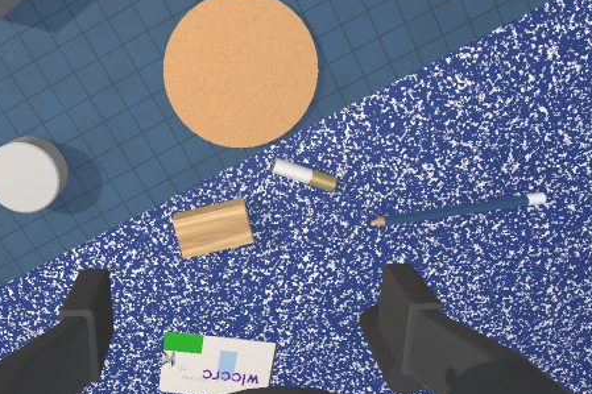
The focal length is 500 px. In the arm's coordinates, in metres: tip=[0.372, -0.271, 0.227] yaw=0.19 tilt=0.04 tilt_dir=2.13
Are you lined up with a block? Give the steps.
Block: at (212, 228)
Spot straight below the gripper: (231, 150)
Offset right in the image ≈ -0.014 m
Offset up in the image ≈ -0.050 m
Image right, in the arm's axes = (cos(yaw), sin(yaw)) = (cos(0.19), sin(0.19)) = (0.982, 0.189)
Image up, in the arm's axes = (-sin(yaw), cos(yaw)) = (-0.189, 0.982)
Move = offset right × image right + offset up × image up = -0.014 × (0.982, 0.189) + (-0.050) × (-0.189, 0.982) = (-0.004, -0.052) m
Goal = tip + move = (0.372, -0.271) + (-0.004, -0.052) = (0.368, -0.323) m
Length of the move = √((-0.004)² + (-0.052)²) = 0.052 m
Lined up (within 0.02 m)? 0.052 ≥ 0.02, so no
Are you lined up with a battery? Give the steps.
Battery: at (303, 174)
Spot straight below the gripper: (231, 150)
Offset right in the image ≈ 0.048 m
Offset up in the image ≈ -0.014 m
Image right, in the arm's axes = (cos(yaw), sin(yaw)) = (cos(0.19), sin(0.19)) = (0.982, 0.189)
Image up, in the arm's axes = (-sin(yaw), cos(yaw)) = (-0.189, 0.982)
Move = offset right × image right + offset up × image up = 0.048 × (0.982, 0.189) + (-0.014) × (-0.189, 0.982) = (0.050, -0.005) m
Goal = tip + move = (0.372, -0.271) + (0.050, -0.005) = (0.422, -0.276) m
Length of the move = √(0.050² + (-0.005)²) = 0.050 m
Lined up (within 0.02 m)? 0.050 ≥ 0.02, so no
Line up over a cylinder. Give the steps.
Cylinder: at (27, 174)
Spot straight below the gripper: (231, 150)
Offset right in the image ≈ -0.132 m
Offset up in the image ≈ -0.009 m
Image right, in the arm's axes = (cos(yaw), sin(yaw)) = (cos(0.19), sin(0.19)) = (0.982, 0.189)
Image up, in the arm's axes = (-sin(yaw), cos(yaw)) = (-0.189, 0.982)
Move = offset right × image right + offset up × image up = -0.132 × (0.982, 0.189) + (-0.009) × (-0.189, 0.982) = (-0.128, -0.034) m
Goal = tip + move = (0.372, -0.271) + (-0.128, -0.034) = (0.244, -0.305) m
Length of the move = √((-0.128)² + (-0.034)²) = 0.132 m
Lined up to begin with (within 0.02 m)? 0.132 ≥ 0.02, so no
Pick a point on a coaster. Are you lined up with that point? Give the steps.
Coaster: at (240, 69)
Spot straight below the gripper: (231, 150)
Offset right in the image ≈ 0.006 m
Offset up in the image ≈ 0.055 m
Image right, in the arm's axes = (cos(yaw), sin(yaw)) = (cos(0.19), sin(0.19)) = (0.982, 0.189)
Image up, in the arm's axes = (-sin(yaw), cos(yaw)) = (-0.189, 0.982)
Move = offset right × image right + offset up × image up = 0.006 × (0.982, 0.189) + 0.055 × (-0.189, 0.982) = (-0.005, 0.055) m
Goal = tip + move = (0.372, -0.271) + (-0.005, 0.055) = (0.367, -0.216) m
Length of the move = √((-0.005)² + 0.055²) = 0.055 m
Lined up (within 0.02 m)? 0.055 ≥ 0.02, so no
